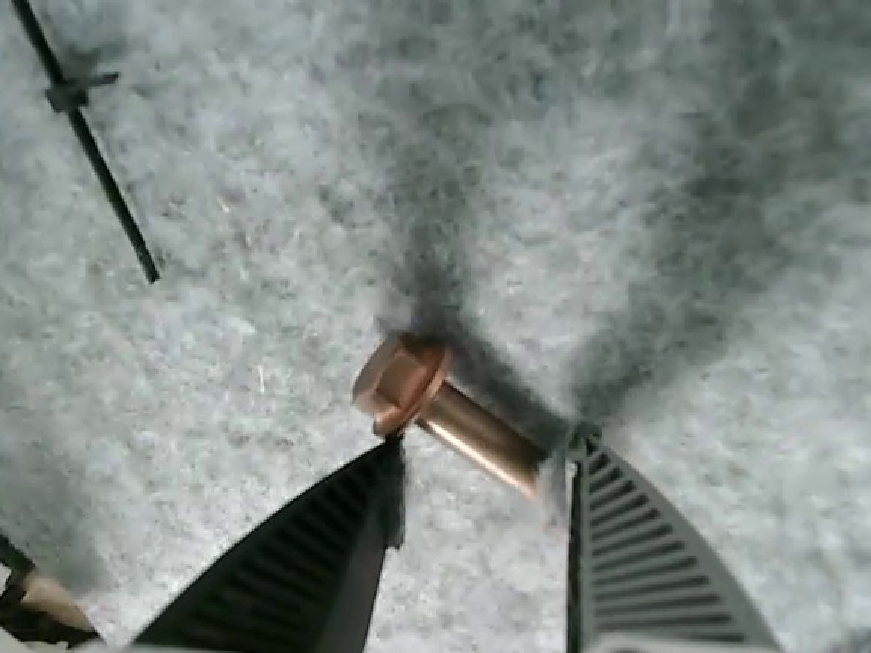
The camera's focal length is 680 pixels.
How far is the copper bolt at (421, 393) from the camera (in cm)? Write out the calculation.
Actual size: about 3.2 cm
Edge pixels: (363, 370), (522, 435)
Size in the image = sqrt((522 - 363)^2 + (435 - 370)^2) = 172 px
Distance from the camera = focal length * actual size / size in the image = 680 * 3.2 / 172 = 12.7 cm
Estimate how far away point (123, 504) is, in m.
0.176
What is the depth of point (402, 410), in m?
0.113
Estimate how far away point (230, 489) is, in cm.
16.0
